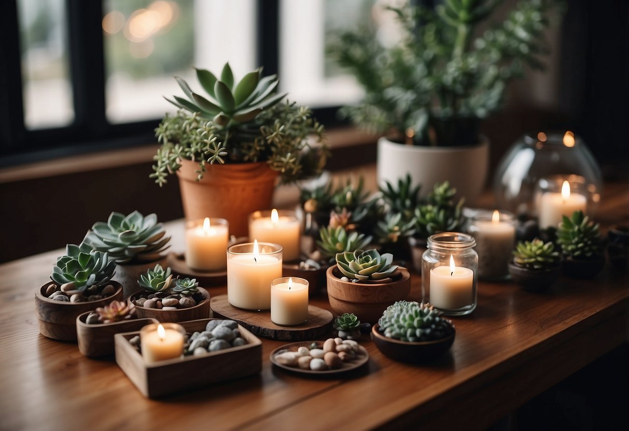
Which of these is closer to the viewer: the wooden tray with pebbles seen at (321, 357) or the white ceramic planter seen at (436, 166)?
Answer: The wooden tray with pebbles
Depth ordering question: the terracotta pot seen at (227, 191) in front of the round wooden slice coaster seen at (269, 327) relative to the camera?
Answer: No
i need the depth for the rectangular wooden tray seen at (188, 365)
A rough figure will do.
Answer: About 121 cm
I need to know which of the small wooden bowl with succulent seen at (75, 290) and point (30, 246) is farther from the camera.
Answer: Point (30, 246)
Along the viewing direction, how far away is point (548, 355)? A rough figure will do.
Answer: About 139 cm
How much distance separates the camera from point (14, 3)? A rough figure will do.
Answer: About 213 cm
